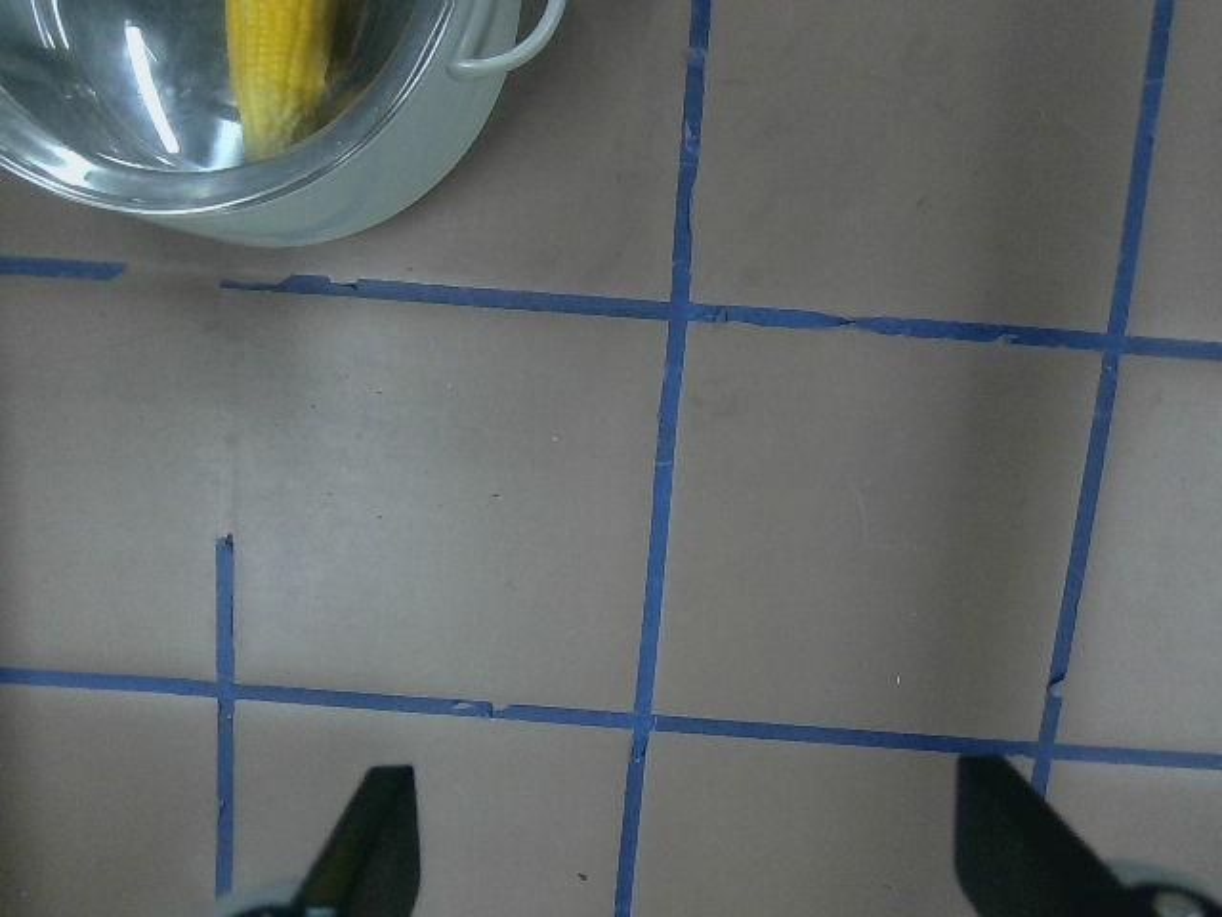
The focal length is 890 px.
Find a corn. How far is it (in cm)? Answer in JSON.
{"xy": [277, 39], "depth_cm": 37.6}
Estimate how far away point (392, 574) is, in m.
0.501
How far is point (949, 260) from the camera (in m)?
0.469
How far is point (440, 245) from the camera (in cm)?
47.0
